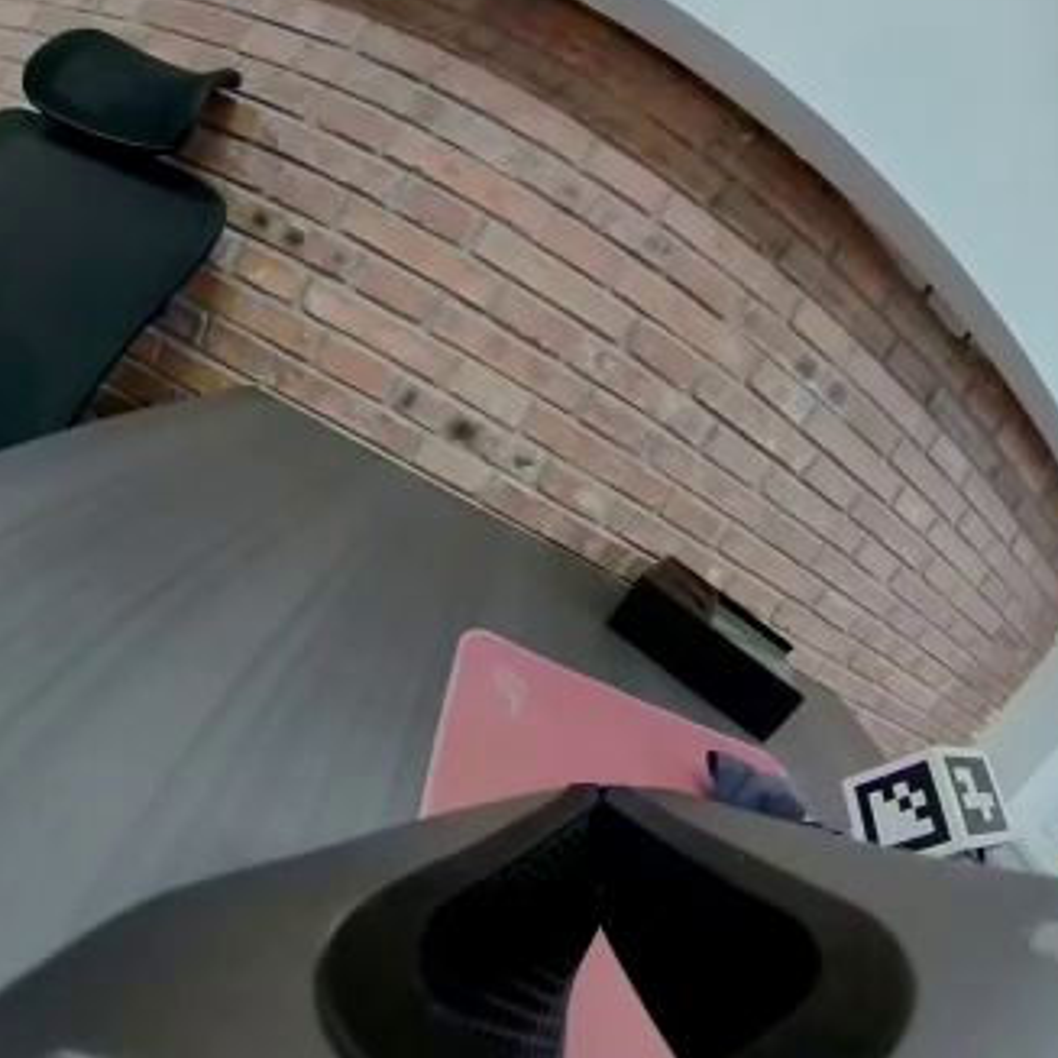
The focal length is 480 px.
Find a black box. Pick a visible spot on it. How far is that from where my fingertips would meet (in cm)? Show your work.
Where the fingertips would meet: pixel (625, 778), depth: about 11.0 cm
Black box: pixel (677, 619), depth: about 57.5 cm
Forward = object depth - fingertip depth = 57.5 - 11.0 = 46.5 cm
Right of the fingertips: about 9.4 cm
Down from the fingertips: about 2.5 cm
Total distance = sqrt(forward^2 + right^2 + down^2) = sqrt(46.5^2 + 9.4^2 + 2.5^2) = 47.5 cm
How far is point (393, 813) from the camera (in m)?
0.234
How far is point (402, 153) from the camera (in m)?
0.506
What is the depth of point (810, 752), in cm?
61.7
